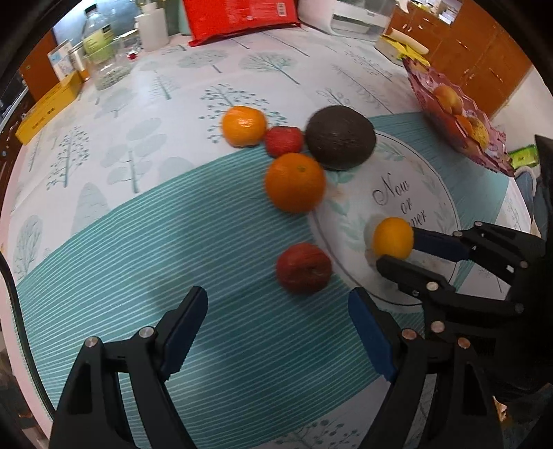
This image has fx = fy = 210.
If the arm swaps the places of the dark avocado and the mandarin at pixel x=243, y=125, which way does the dark avocado travel in the image, left or right? left
If things can only be pushed leftward in the camera's view, which of the dark avocado or the mandarin at pixel x=243, y=125 should be pushed to widen the gap between them? the mandarin
Suppose a haze effect is added that grows stronger toward the top of the picture; which of the dark avocado or the red apple looks hazier? the dark avocado
